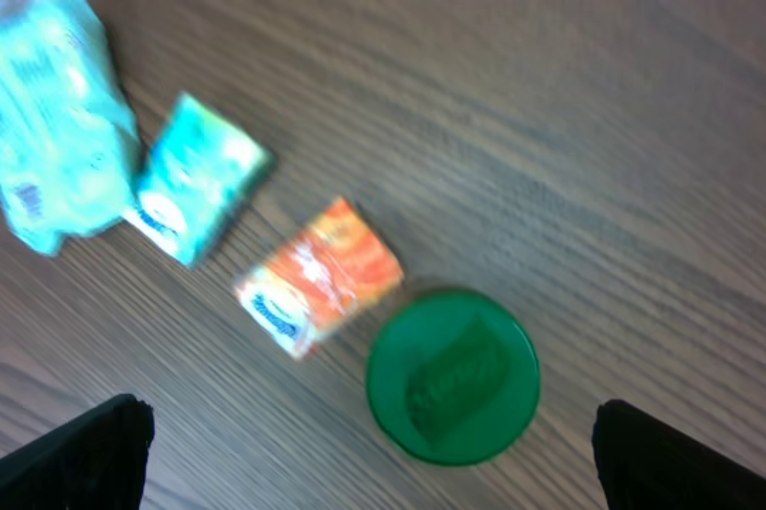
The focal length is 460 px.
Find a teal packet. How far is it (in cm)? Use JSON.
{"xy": [207, 163], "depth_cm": 22.9}
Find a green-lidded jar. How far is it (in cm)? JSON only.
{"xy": [453, 367], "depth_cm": 16.9}
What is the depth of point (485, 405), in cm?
16.8
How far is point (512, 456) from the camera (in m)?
0.25
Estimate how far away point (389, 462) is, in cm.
25.4
